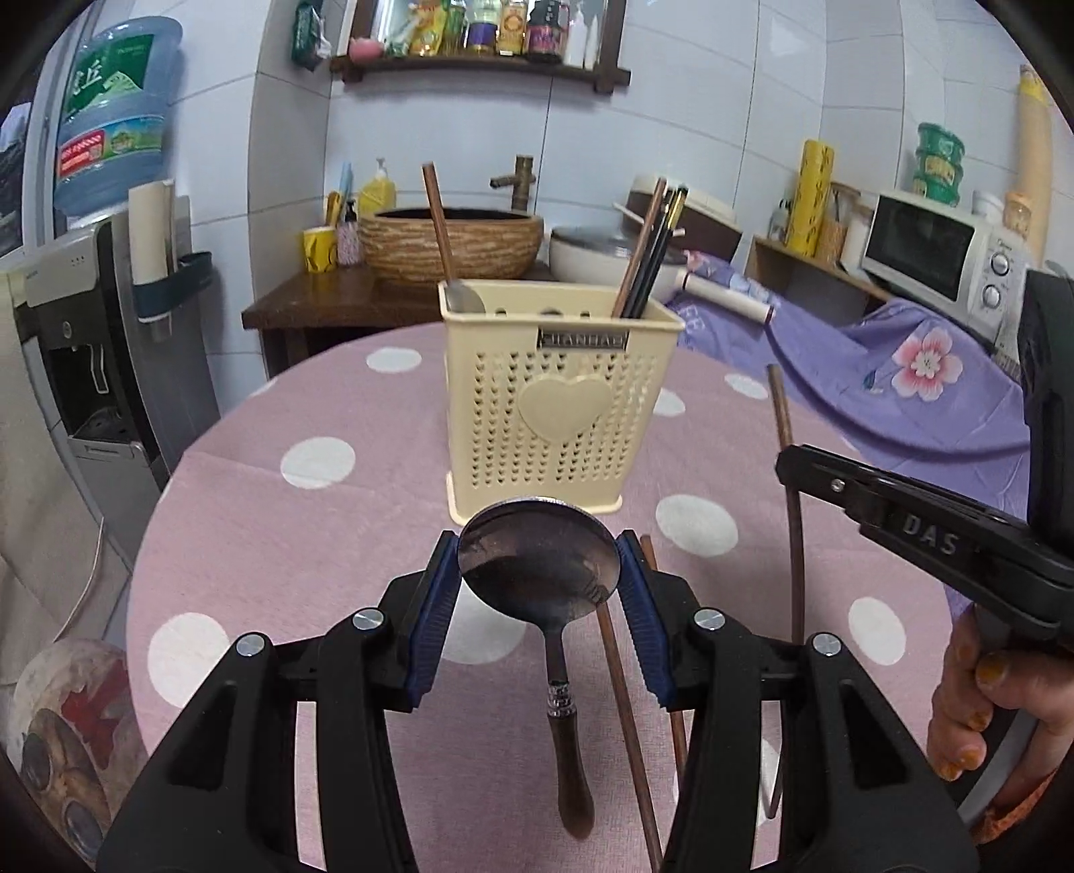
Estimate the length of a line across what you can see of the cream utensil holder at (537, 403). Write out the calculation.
True size ~ 12.9 cm
Opposite edges: (448, 403), (657, 394)
Size in the image = sqrt((657 - 448)**2 + (403 - 394)**2) = 209 px
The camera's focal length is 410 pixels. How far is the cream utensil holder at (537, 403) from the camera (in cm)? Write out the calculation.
Distance = focal length * true size / size in the image = 410 * 12.9 / 209 = 25.3 cm
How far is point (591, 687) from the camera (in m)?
0.196
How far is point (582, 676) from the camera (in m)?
0.201
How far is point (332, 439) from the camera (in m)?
0.346
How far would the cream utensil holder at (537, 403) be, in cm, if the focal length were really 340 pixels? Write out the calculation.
Distance = focal length * true size / size in the image = 340 * 12.9 / 209 = 21.0 cm
